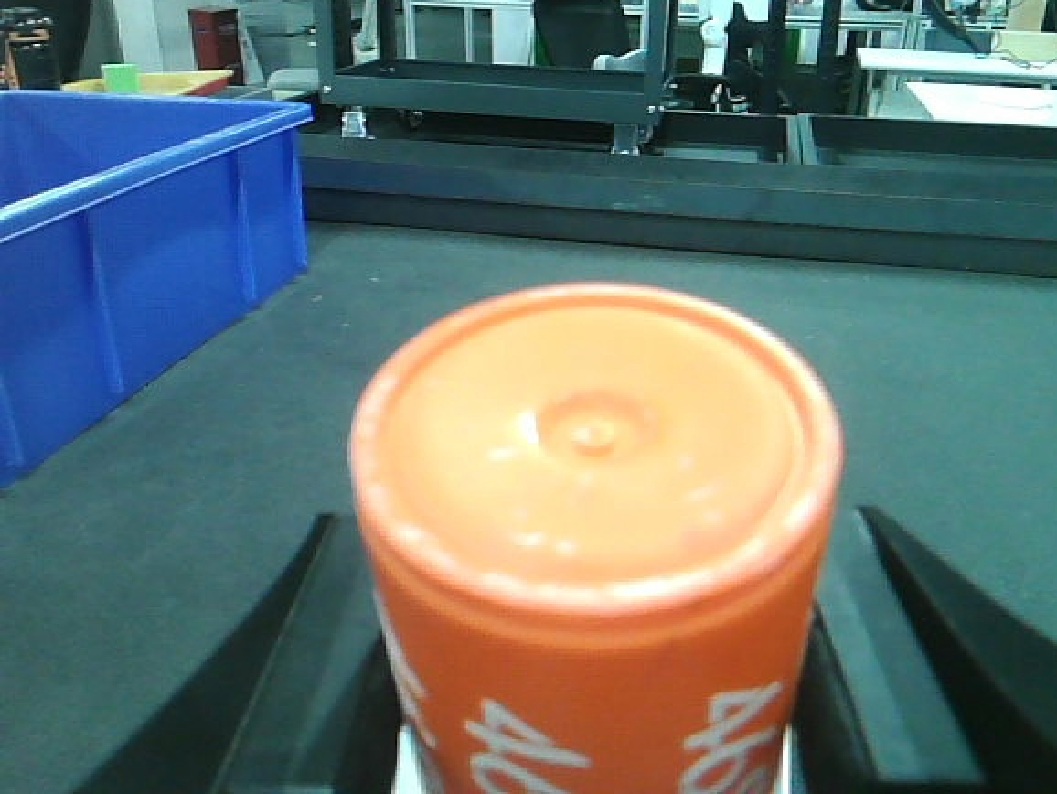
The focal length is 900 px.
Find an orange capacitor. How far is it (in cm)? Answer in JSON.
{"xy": [597, 485], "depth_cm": 8.5}
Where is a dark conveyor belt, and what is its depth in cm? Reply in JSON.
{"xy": [1026, 449], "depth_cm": 65.4}
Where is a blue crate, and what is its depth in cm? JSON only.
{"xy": [128, 264], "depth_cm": 66.8}
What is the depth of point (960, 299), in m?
0.911
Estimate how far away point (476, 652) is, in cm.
8.0
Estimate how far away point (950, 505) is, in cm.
59.1
